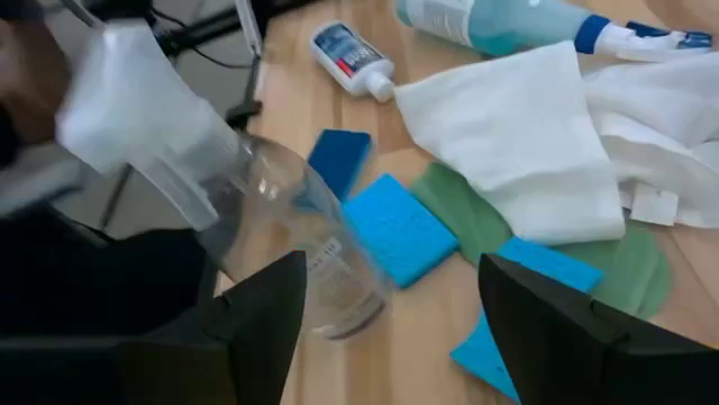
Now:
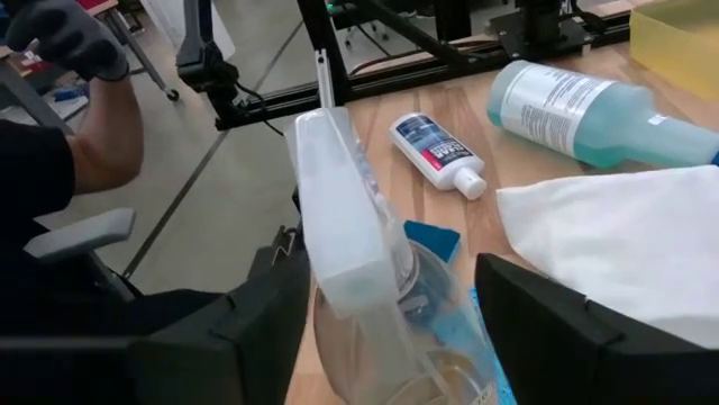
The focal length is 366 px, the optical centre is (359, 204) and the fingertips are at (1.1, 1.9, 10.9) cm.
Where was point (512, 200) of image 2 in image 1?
[407, 96]
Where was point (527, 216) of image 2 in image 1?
[421, 109]
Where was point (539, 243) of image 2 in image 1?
[433, 133]
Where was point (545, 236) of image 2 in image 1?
[437, 126]
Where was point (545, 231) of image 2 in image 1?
[437, 121]
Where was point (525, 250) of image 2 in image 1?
[423, 141]
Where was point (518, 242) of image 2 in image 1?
[417, 135]
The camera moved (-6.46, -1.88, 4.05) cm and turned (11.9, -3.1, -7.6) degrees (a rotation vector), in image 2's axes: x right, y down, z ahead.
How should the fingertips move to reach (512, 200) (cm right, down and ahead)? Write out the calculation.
Match in image 1: (407, 96)
Lens distortion: small
With the camera's turn undone = (407, 96) rotated by (-11.9, 3.1, 7.6) degrees = (434, 182)
Shift in x = 434 - 512 = -78 px
Pixels from centre = 434 - 359 = 75 px
Depth = (focal length * move right - pixels from centre * move ahead) / shift = (366 * (-6.46) - 75 * 4.05) / (-78) = (-2364.36 - 303.75) / (-78) = -2668.11 / (-78) = 34.2 cm
Right of the camera = (x - centre x) * depth / focal length = (512 - 359) * 34.2 / 366 = 14.3 cm
Down from the camera = (y - centre y) * depth / focal length = (200 - 204) * 34.2 / 366 = -0.4 cm
Offset = (right, down, depth) - fingertips = (14.3, -0.4, 34.2) - (1.1, 1.9, 10.9) = (13.2, -2.3, 23.3) cm
Between the fingers? no
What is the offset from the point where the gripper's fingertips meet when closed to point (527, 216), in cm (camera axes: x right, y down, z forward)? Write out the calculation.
Match in image 1: (421, 109)
Lens distortion: small
With the camera's turn undone = (421, 109) rotated by (-11.9, 3.1, 7.6) degrees = (446, 196)
Shift in x = 446 - 527 = -81 px
Pixels from centre = 446 - 359 = 87 px
Depth = (focal length * move right - pixels from centre * move ahead) / shift = (366 * (-6.46) - 87 * 4.05) / (-81) = (-2364.36 - 352.35) / (-81) = -2716.71 / (-81) = 33.5 cm
Right of the camera = (x - centre x) * depth / focal length = (527 - 359) * 33.5 / 366 = 15.4 cm
Down from the camera = (y - centre y) * depth / focal length = (216 - 204) * 33.5 / 366 = 1.1 cm
Offset = (right, down, depth) - fingertips = (15.4, 1.1, 33.5) - (1.1, 1.9, 10.9) = (14.3, -0.8, 22.6) cm
Between the fingers? no
